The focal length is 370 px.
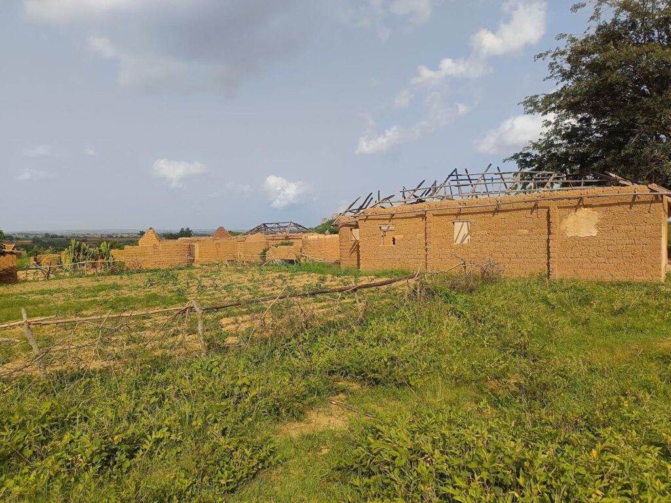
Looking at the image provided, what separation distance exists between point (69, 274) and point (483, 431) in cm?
2223

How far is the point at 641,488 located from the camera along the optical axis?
236 cm

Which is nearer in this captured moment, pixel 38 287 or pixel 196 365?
pixel 196 365

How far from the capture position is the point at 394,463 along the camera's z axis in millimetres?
2973

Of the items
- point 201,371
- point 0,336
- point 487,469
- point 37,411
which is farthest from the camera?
point 0,336

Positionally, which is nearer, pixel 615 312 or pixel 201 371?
pixel 201 371

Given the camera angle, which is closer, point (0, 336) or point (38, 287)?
point (0, 336)

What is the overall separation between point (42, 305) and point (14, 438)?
372 inches

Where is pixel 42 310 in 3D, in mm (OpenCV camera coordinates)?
(-7887, 1581, 9852)

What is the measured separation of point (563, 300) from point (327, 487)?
24.9ft

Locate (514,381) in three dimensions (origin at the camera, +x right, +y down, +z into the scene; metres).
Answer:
(2.34, 1.71, 4.80)

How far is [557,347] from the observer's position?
5852 mm

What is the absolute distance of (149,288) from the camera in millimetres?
13734

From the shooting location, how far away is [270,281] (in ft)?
47.6

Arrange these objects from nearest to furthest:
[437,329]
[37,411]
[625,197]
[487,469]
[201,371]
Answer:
1. [487,469]
2. [37,411]
3. [201,371]
4. [437,329]
5. [625,197]

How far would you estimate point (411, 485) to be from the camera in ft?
8.68

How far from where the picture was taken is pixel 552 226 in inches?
454

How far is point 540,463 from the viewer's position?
2.48 metres

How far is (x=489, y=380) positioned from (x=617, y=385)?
1416mm

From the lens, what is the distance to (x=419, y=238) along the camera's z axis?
14.3 m

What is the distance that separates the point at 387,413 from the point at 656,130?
59.8 ft

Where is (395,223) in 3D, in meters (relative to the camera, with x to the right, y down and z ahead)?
(2.43, -1.16, 14.81)

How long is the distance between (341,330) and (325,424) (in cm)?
228
